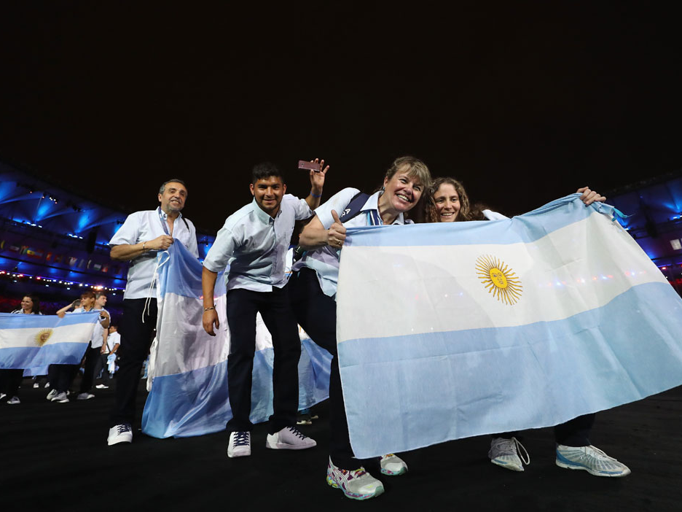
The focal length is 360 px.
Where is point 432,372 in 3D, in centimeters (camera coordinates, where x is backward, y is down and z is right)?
(-144, 47, 37)

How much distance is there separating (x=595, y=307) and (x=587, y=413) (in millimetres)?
480

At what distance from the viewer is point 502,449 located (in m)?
1.66

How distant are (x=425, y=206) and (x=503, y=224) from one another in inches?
23.7

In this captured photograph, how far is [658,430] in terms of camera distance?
2.47 metres

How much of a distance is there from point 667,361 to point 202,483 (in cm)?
202

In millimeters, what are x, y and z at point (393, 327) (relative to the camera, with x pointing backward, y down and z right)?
(-1485, 297, 223)

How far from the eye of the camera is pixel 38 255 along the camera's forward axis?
78.1 ft

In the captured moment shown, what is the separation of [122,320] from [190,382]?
726 millimetres

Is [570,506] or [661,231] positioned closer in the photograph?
[570,506]

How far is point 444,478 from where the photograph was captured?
154 centimetres

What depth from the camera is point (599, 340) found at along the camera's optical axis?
1.56 m

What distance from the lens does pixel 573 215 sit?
187cm

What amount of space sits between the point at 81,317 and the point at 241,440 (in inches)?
186

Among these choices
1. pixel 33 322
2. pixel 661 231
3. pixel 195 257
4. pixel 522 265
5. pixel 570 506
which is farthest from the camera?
pixel 661 231

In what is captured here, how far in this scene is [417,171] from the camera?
1.93 metres

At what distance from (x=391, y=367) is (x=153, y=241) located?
2147 millimetres

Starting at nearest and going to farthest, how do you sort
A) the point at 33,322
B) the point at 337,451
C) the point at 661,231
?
1. the point at 337,451
2. the point at 33,322
3. the point at 661,231

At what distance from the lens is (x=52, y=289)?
24.7m

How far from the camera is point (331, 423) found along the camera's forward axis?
60.0 inches

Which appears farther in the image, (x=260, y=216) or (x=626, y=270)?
(x=260, y=216)

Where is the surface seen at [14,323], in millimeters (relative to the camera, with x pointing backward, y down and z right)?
(-5576, 1030, -4979)
